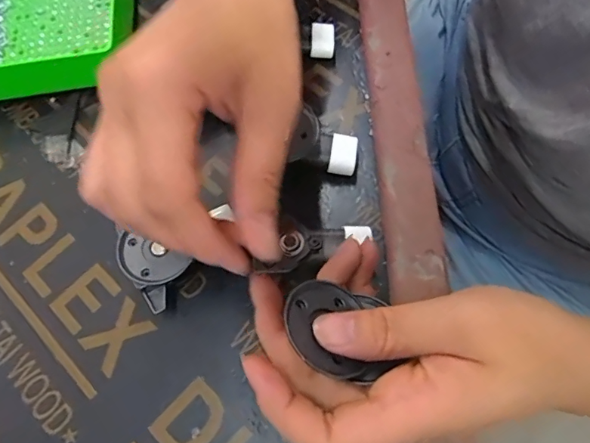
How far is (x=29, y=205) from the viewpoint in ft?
0.968

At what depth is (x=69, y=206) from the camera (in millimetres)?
292

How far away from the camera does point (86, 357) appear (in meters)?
0.253

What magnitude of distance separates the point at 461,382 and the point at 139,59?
6.16 inches

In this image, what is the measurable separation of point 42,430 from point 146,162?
0.178 metres

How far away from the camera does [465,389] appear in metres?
0.162

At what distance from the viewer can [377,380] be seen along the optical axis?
7.01 inches

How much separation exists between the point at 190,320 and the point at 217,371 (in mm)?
32

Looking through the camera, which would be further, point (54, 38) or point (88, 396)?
point (54, 38)

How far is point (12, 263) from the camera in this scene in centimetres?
27.9

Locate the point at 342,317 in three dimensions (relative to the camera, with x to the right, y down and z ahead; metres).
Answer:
(0.019, 0.039, 0.184)

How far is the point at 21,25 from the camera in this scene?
0.342 m

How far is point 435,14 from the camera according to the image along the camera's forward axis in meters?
0.450

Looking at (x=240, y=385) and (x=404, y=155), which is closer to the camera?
(x=240, y=385)

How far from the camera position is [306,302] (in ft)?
0.638

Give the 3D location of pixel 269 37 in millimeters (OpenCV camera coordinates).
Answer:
(-10, -70, 172)

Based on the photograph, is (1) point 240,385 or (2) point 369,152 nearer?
(1) point 240,385

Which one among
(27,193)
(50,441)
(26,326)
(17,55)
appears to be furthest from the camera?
(17,55)

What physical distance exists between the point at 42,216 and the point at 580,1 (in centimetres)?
33.2

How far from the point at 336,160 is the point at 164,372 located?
15.4cm

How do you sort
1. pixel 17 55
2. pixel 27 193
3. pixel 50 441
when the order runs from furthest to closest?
pixel 17 55 → pixel 27 193 → pixel 50 441

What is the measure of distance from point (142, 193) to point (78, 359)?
0.471 feet

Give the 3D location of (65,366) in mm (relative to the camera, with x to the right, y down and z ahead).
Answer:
(-128, 80, 252)
